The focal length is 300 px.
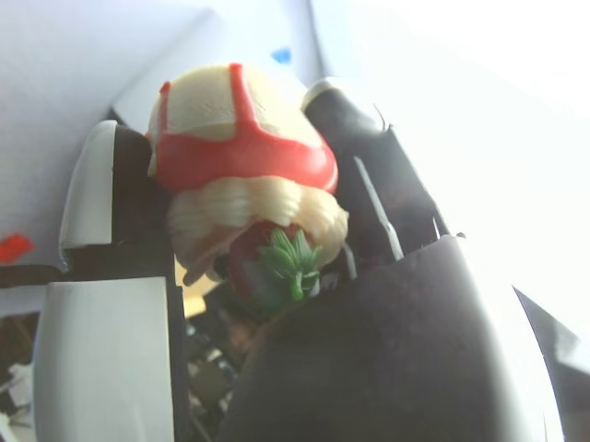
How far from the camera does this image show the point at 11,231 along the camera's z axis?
0.323 m

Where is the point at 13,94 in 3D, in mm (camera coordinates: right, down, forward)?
(-239, -112, 232)

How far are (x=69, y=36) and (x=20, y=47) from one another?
0.034 meters

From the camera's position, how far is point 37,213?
13.03 inches

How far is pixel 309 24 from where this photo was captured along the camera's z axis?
16.11 inches

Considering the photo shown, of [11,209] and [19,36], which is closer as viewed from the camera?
[19,36]

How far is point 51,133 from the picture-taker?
276 millimetres

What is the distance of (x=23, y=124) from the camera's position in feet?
0.833

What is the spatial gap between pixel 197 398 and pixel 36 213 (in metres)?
2.060

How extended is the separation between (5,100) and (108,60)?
0.281 ft

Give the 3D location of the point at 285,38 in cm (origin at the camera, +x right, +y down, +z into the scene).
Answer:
(-3.9, -25.8, 39.6)

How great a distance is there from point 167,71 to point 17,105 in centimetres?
12.5

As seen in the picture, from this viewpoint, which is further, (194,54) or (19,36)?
(194,54)

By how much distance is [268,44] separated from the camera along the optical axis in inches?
15.13

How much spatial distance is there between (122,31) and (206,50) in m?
0.070

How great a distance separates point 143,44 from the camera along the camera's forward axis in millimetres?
276

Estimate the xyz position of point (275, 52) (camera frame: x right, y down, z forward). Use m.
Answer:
(-0.053, -0.243, 0.402)

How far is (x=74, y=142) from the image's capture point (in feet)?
0.985

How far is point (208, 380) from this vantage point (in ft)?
6.780
